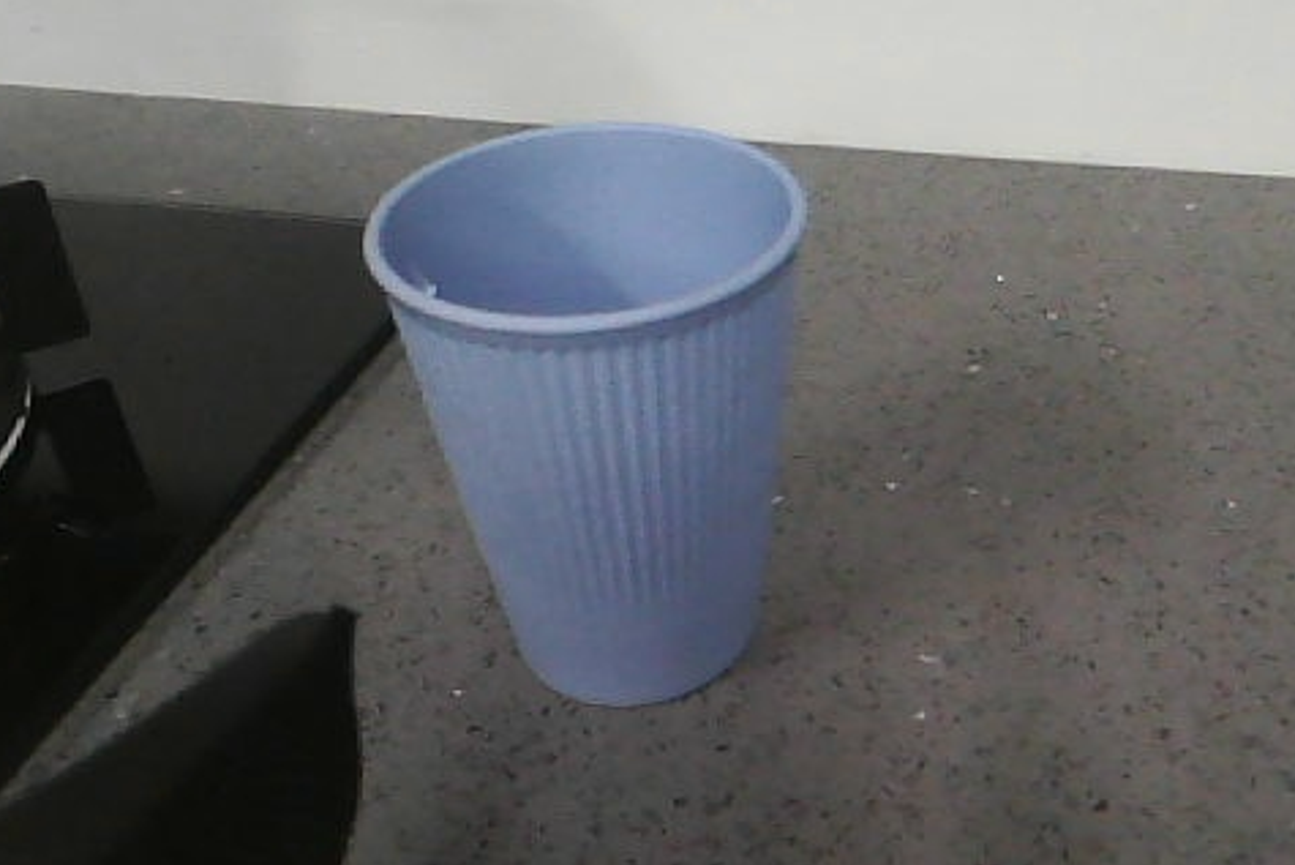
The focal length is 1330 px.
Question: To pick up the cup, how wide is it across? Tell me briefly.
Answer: Close to 6.7 centimetres.

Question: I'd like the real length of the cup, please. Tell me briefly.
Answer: Roughly 12.0 centimetres.

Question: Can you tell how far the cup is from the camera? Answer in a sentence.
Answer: Its depth is about 29.3 centimetres.

